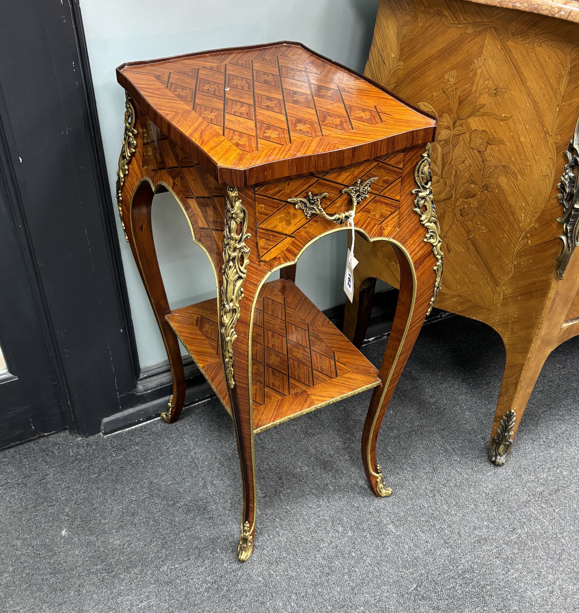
Q: Which is greater in size, the auction tag or the marquetry table top located at (271, 111)?
A: marquetry table top
Q: What is the depth value of the marquetry table top located at (271, 111), in feet? Roughly is fine. Digits only.
A: 4
